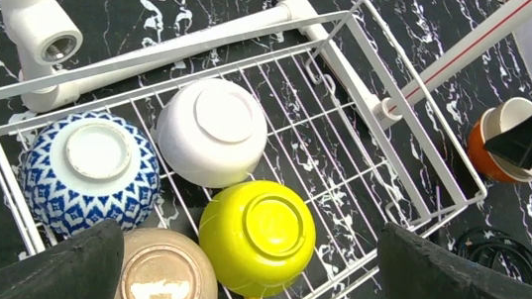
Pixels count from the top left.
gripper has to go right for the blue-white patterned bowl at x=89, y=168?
Nope.
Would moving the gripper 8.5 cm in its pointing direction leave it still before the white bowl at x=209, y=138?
Yep.
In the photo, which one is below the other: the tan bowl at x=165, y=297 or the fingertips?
The tan bowl at x=165, y=297.
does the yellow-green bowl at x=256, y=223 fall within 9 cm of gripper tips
Nope.
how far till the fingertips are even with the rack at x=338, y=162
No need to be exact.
29 cm.
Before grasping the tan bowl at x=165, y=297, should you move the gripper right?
Nope.
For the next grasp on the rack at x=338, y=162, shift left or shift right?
Right.
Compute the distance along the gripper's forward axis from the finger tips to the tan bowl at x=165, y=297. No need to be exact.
5 cm.
